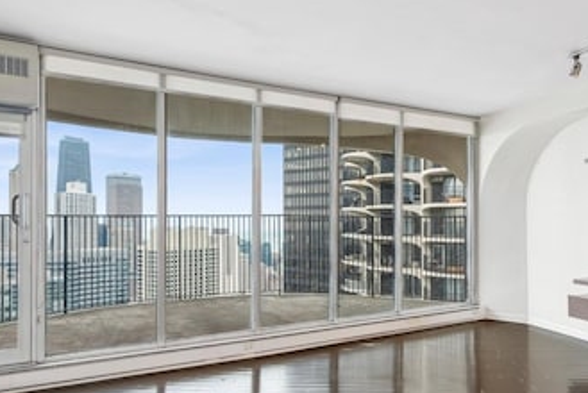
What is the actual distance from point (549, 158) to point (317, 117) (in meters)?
3.10

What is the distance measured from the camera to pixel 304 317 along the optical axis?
231 inches

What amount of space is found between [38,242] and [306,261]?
3.08 m

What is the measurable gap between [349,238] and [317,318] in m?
1.12

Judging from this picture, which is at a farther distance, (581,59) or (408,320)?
(408,320)

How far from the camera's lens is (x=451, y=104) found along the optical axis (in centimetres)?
593

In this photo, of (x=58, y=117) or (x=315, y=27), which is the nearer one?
(x=315, y=27)

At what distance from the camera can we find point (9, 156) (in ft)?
14.3

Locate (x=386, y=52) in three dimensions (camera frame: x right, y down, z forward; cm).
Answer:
(86, -128, 424)

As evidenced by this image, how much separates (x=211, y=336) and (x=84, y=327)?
1.71 m

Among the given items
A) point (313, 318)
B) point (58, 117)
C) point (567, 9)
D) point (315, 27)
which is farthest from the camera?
point (313, 318)

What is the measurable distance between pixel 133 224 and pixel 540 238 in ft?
16.7

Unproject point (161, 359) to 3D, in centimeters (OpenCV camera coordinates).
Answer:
(-123, 158, 457)

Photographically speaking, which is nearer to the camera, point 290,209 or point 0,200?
point 0,200

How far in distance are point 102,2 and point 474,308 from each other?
569 centimetres

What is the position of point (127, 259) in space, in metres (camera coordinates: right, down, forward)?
(-1.85, 0.75, 5.58)

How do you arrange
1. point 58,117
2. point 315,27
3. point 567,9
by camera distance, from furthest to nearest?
point 58,117 > point 315,27 > point 567,9

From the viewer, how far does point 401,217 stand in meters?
6.11

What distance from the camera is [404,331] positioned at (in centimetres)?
582

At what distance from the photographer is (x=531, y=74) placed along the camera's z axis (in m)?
4.58

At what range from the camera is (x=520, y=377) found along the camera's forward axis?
12.9 feet

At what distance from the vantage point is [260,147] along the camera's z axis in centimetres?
534

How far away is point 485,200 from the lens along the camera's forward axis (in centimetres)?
637
